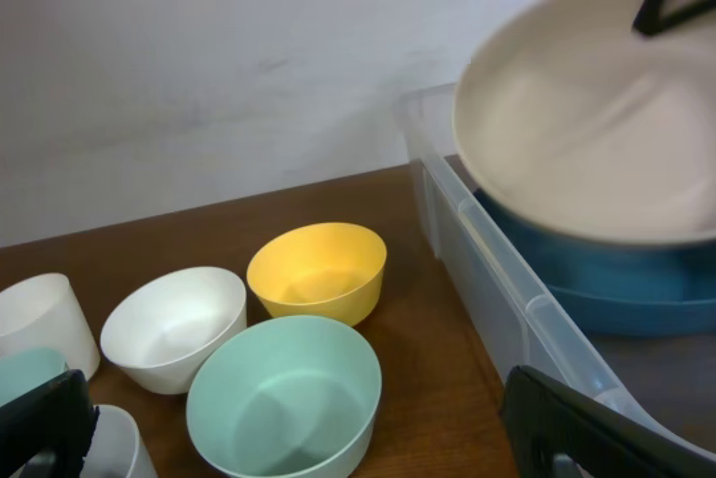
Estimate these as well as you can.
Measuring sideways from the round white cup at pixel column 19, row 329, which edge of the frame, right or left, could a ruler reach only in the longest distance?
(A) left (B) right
(B) right
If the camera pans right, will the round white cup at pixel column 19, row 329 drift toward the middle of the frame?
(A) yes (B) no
(B) no
